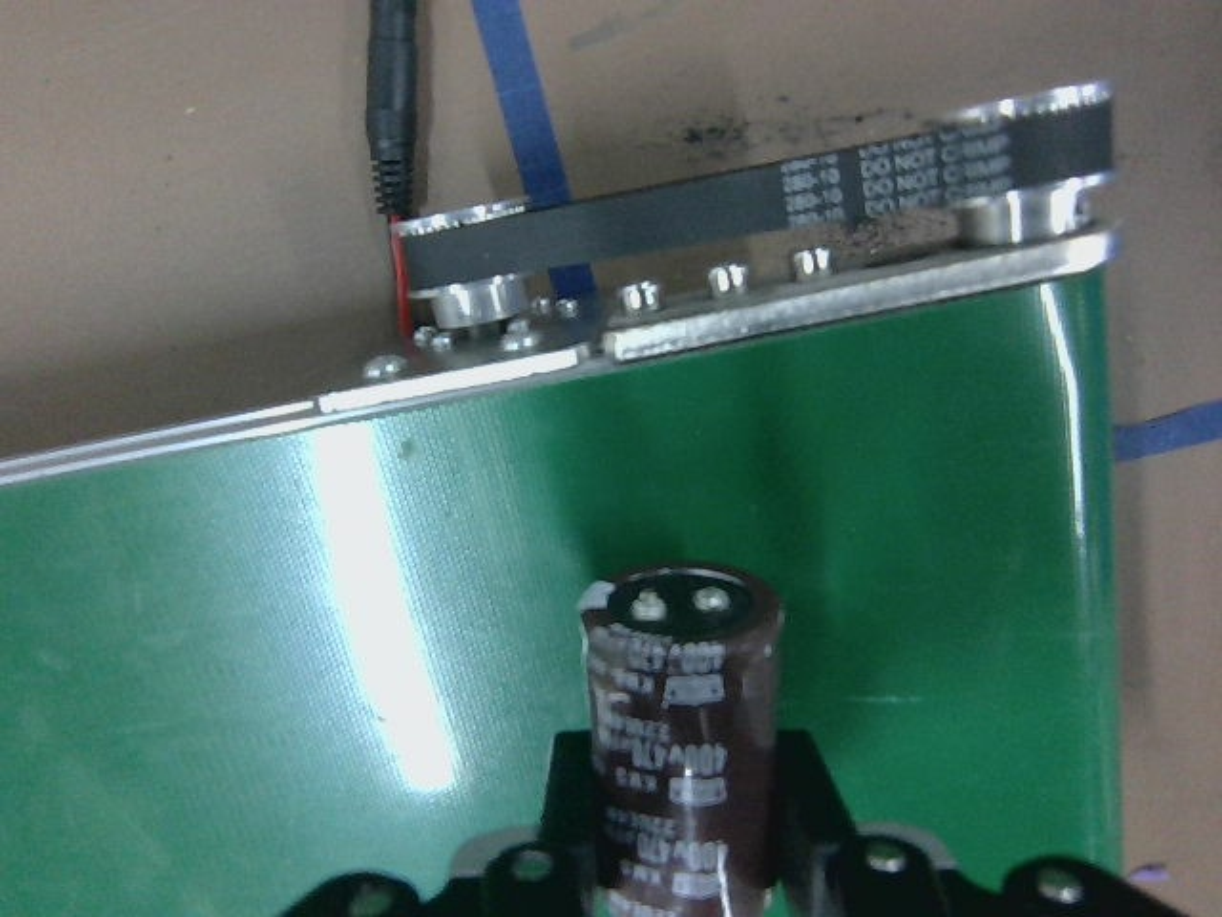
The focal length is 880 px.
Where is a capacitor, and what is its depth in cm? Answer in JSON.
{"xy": [680, 639], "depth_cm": 12.6}
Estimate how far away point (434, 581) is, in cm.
15.4
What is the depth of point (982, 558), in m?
0.148
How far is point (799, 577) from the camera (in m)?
0.151
